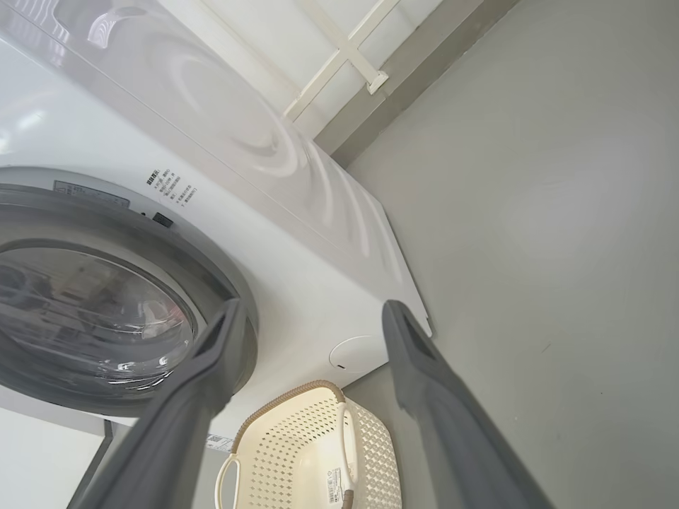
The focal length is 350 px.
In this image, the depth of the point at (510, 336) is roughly 0.54 m.
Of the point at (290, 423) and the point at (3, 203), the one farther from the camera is the point at (290, 423).
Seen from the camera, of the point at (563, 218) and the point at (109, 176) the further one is the point at (563, 218).
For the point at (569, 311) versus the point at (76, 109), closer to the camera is the point at (76, 109).
